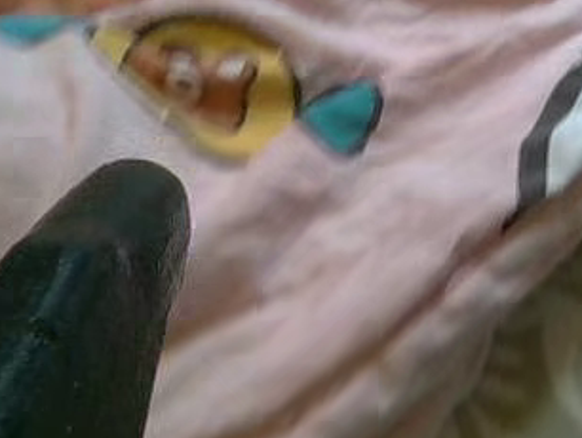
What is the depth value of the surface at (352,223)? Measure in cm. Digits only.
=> 20.8
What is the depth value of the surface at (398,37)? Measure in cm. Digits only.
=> 24.6
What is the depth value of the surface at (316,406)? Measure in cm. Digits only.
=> 18.6
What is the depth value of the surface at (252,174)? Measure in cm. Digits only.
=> 20.8
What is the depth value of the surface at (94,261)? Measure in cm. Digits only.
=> 7.4
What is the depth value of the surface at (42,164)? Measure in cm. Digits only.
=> 18.7
